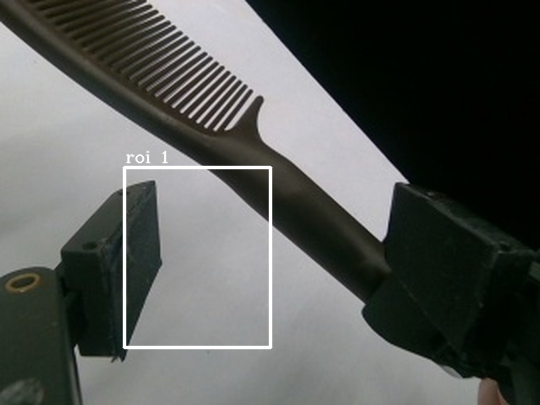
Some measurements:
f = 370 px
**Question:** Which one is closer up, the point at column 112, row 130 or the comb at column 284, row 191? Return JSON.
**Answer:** {"answer": "comb at column 284, row 191"}

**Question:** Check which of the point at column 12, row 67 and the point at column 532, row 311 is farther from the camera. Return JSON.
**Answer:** {"answer": "point at column 12, row 67"}

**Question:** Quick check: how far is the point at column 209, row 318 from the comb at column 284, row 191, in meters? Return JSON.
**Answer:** {"answer_m": 0.110}

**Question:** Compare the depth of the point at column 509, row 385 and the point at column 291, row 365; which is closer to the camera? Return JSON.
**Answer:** {"answer": "point at column 509, row 385"}

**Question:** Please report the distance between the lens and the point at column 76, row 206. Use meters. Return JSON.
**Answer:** {"answer_m": 0.178}

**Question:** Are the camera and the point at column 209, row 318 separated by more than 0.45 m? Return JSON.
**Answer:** {"answer": false}

